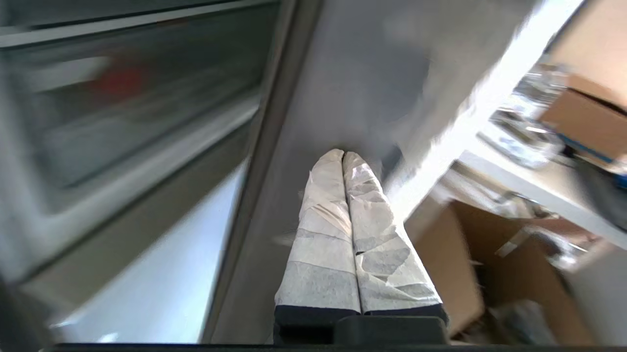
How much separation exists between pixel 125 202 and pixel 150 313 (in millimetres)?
182

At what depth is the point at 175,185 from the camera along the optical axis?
54.1 centimetres

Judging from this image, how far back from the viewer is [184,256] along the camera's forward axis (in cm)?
55.0

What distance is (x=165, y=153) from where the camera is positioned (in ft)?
1.76

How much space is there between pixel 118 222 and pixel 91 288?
104 mm

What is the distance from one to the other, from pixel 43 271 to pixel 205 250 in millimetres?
272

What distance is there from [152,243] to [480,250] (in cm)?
101.1

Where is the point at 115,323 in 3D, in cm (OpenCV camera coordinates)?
(-24.9, 19.2, 42.6)

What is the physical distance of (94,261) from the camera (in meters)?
0.41

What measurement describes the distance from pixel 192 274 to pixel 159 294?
0.331 feet

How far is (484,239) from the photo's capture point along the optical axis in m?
1.04

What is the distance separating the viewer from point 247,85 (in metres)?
0.67

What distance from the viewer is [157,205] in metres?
0.50

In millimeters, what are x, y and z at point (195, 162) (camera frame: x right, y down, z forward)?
(-203, -25, 591)

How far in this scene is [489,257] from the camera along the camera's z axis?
3.475 ft

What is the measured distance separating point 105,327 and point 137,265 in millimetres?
80

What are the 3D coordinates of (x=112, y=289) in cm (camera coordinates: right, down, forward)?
(-23.3, 13.5, 39.0)

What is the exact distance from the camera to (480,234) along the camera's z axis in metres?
1.05
